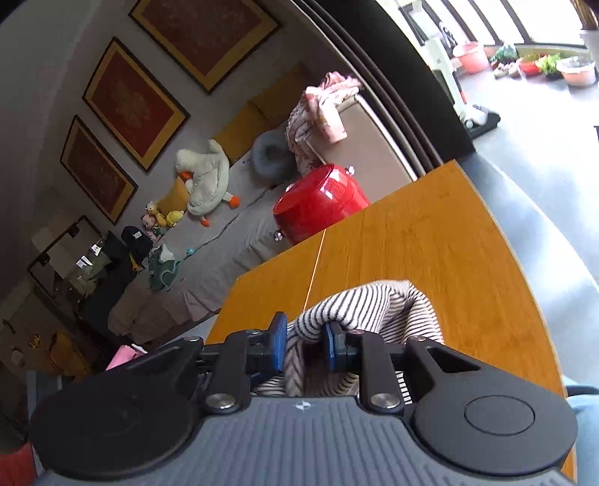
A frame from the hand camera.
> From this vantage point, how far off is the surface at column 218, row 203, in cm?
The range from the camera to the surface at column 218, row 203 is 178.4 cm.
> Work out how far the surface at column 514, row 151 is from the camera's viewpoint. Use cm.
The camera is separated from the surface at column 514, row 151 by 104.0 cm.
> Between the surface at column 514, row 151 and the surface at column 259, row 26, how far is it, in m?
The real-world distance between the surface at column 259, row 26 and the surface at column 514, row 151 is approximately 1.614 m.
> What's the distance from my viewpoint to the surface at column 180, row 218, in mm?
Measured from the camera, the surface at column 180, row 218 is 2025 mm away.
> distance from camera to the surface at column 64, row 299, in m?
The surface at column 64, row 299 appears at a camera distance of 2.066 m.
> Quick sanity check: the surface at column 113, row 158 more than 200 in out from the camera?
No
